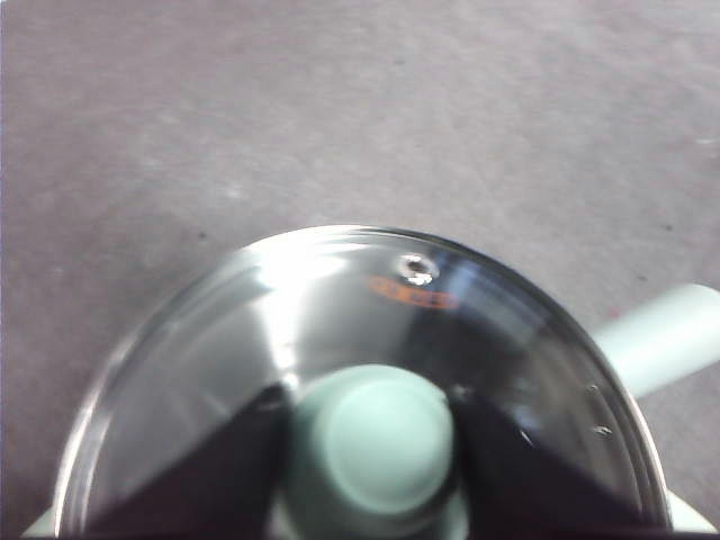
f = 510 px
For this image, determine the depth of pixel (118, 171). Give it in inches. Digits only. 13.8
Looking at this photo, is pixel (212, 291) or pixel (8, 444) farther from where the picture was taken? pixel (8, 444)
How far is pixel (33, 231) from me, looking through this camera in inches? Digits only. 12.7
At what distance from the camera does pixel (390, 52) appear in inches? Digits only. 17.0
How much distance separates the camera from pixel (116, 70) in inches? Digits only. 15.6
